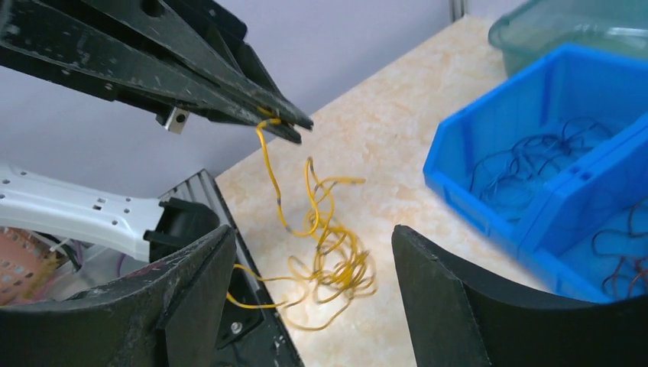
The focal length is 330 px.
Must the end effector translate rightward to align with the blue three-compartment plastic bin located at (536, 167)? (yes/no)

yes

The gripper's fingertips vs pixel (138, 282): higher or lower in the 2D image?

higher

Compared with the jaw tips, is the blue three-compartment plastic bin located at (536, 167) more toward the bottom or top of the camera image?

top

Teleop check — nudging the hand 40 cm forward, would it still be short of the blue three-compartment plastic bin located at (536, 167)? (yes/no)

no

